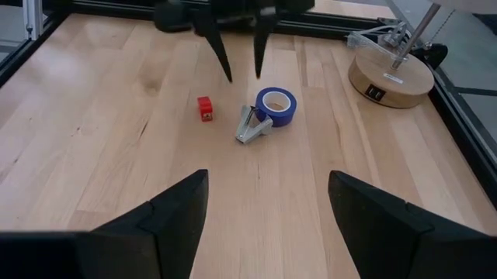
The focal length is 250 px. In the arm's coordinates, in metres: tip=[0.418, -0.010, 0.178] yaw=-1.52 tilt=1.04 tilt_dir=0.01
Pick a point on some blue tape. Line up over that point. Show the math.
Blue tape: pixel (282, 116)
Going straight down, the gripper lands at: (243, 272)
Gap right in the image ~ 0.051 m
Gap up in the image ~ 0.198 m
Image right, in the arm's axes = (cos(yaw), sin(yaw)) = (cos(-1.52), sin(-1.52)) = (0.051, -0.999)
Image up, in the arm's axes = (-sin(yaw), cos(yaw)) = (0.999, 0.051)
Move = gap right * image right + gap up * image up = 0.051 * (0.051, -0.999) + 0.198 * (0.999, 0.051) = (0.200, -0.041) m
Goal = tip + move = (0.418, -0.010) + (0.200, -0.041) = (0.618, -0.051) m
Length of the move = sqrt(0.200**2 + (-0.041)**2) = 0.204 m
Lined up before the move (within 0.02 m)? 0.204 >= 0.02, so no
